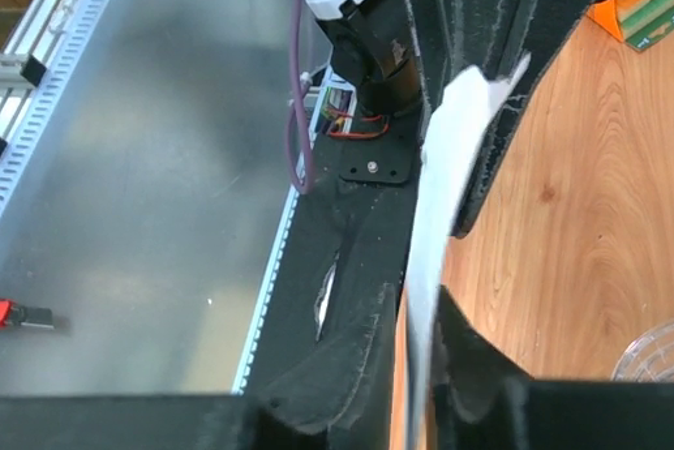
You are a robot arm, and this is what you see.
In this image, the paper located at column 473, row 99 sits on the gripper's right.
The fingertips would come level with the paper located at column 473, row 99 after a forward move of 1.4 cm.
